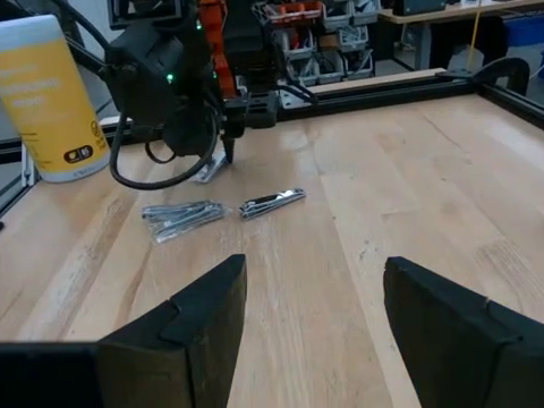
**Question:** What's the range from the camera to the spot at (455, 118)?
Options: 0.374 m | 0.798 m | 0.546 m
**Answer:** 0.546 m

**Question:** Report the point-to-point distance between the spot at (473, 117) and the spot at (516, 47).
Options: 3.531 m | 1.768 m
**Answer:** 3.531 m

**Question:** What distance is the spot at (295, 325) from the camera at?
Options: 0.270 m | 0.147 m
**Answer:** 0.270 m

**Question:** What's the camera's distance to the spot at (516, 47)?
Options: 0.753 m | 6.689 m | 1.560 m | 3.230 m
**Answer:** 3.230 m

